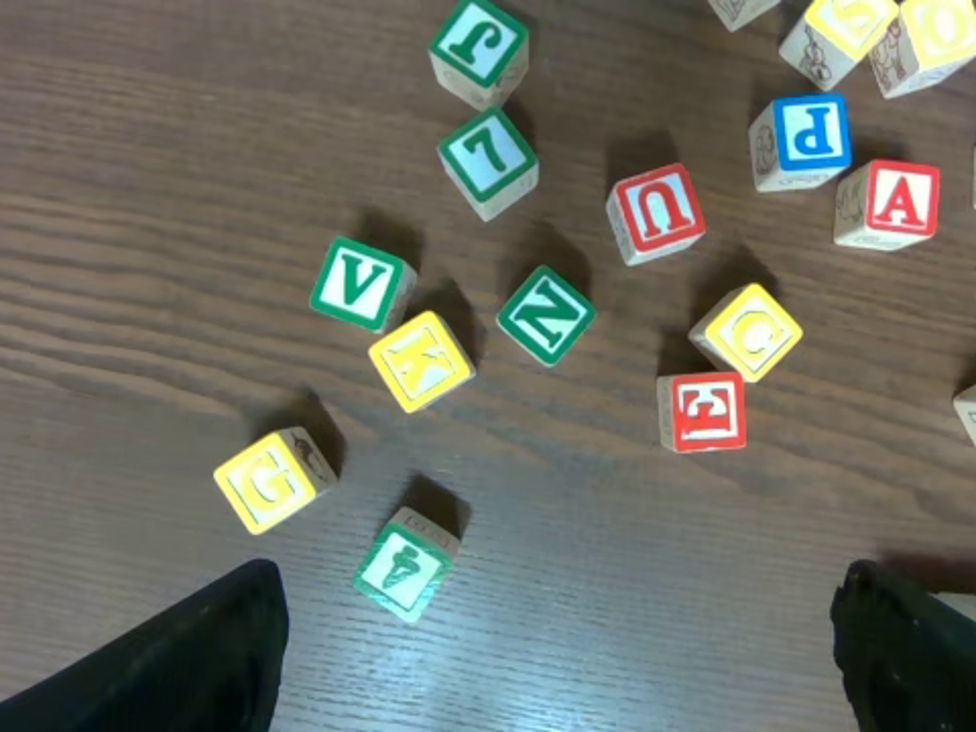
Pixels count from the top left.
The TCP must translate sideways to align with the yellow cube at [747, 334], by 8 centimetres to the right.
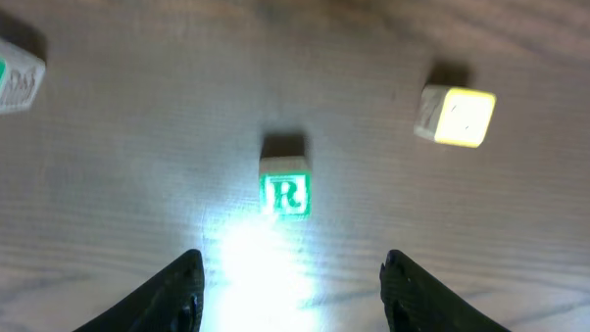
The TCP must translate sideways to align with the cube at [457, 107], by 10 centimetres to the right.
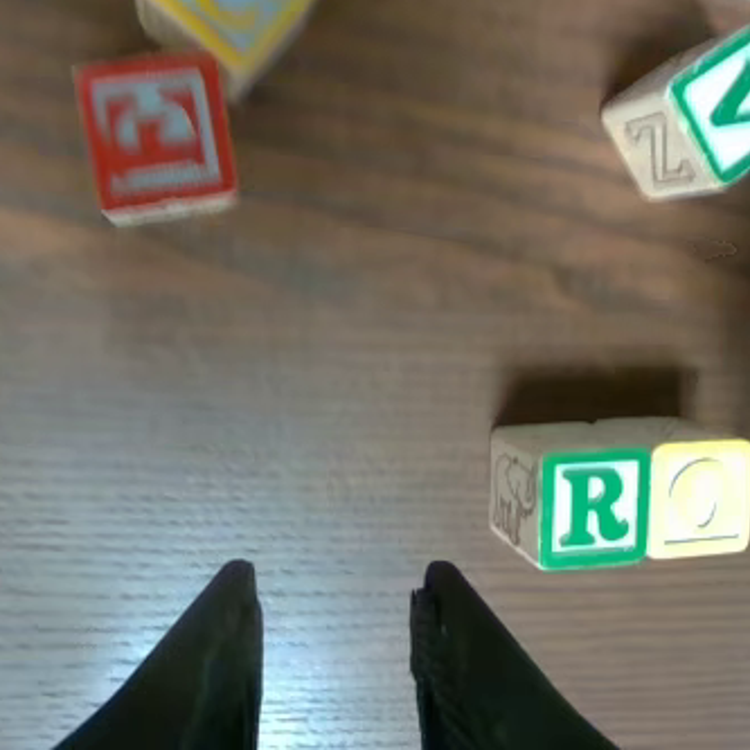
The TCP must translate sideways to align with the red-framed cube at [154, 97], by 4 centimetres to the left.
